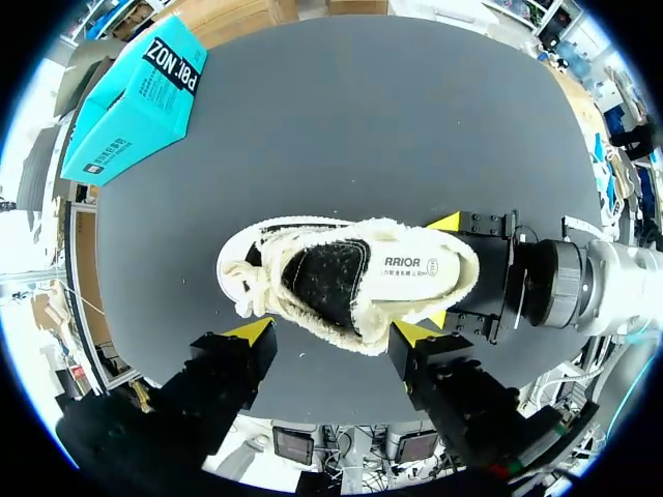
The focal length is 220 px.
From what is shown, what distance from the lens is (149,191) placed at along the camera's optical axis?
26.9cm

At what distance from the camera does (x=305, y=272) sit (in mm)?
149

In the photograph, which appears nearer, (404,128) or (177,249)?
(404,128)

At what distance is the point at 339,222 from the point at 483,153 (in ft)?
0.695

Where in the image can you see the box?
(136,97)

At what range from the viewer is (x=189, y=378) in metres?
0.053

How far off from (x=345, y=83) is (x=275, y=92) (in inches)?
3.90

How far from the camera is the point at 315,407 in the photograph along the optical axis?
241mm

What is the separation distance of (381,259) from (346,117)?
17.6 centimetres

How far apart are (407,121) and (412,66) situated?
0.370ft

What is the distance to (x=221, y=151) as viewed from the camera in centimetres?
25.4

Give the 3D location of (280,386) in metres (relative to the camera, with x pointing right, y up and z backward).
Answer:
(-0.073, -0.195, -0.245)

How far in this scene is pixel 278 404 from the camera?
0.246 meters

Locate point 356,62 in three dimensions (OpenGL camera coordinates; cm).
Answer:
(3.3, 26.3, -23.6)

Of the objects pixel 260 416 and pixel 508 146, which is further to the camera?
pixel 260 416

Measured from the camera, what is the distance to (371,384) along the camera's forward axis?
233 mm

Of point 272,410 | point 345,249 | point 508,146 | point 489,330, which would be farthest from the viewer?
point 272,410

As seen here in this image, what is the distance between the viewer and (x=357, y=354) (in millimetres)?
235
